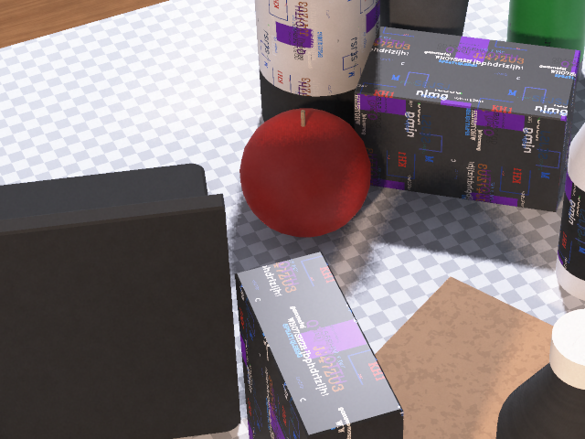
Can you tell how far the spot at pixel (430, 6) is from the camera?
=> 91.1 centimeters
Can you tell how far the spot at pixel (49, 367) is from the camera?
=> 68.0 centimeters
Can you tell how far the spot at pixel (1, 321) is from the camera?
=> 64.3 centimeters
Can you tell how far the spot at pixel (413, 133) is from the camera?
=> 86.2 centimeters
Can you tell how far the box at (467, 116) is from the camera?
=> 84.3 centimeters
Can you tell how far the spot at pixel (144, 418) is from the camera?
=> 73.3 centimeters
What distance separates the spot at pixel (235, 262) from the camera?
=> 85.2 centimeters
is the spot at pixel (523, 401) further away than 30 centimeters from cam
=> yep
